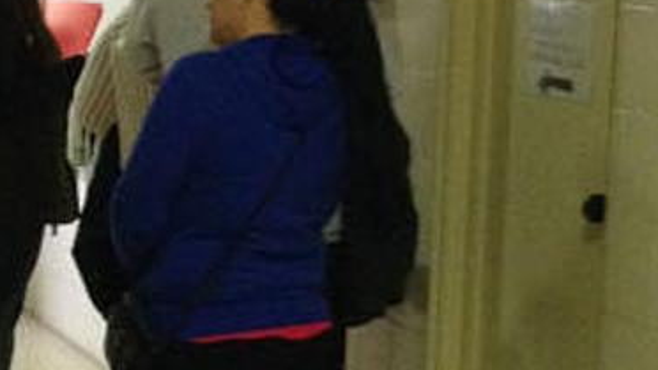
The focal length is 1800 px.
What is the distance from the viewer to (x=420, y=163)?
147 inches

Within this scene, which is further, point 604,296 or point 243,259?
point 604,296

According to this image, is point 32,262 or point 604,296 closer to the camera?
point 604,296

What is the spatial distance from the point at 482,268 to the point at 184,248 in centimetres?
105

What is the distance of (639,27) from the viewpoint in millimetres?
3218

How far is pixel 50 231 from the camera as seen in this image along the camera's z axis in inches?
239

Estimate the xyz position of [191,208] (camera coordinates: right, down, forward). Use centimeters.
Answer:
(-21, 4, 278)

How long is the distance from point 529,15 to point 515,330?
24.6 inches

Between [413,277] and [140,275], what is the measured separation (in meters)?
1.04

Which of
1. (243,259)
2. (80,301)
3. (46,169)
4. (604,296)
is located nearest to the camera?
(243,259)

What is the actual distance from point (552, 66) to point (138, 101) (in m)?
0.79

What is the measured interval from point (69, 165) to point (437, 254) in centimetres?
107

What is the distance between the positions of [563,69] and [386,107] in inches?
22.5

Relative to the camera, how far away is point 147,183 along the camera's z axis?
2757 mm

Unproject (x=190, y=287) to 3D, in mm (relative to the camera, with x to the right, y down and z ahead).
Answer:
(-215, 159, 2789)

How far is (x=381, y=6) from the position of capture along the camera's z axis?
12.8ft

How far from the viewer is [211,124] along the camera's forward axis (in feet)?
8.97

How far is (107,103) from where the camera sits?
3.57 m

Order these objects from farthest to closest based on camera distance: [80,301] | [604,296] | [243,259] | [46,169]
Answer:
[80,301] > [46,169] > [604,296] > [243,259]

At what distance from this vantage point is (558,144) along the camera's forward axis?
3.46 meters

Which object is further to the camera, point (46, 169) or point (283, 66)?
point (46, 169)

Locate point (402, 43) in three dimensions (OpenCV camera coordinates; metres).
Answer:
(0.15, -0.30, 3.82)

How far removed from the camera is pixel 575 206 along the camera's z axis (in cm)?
341
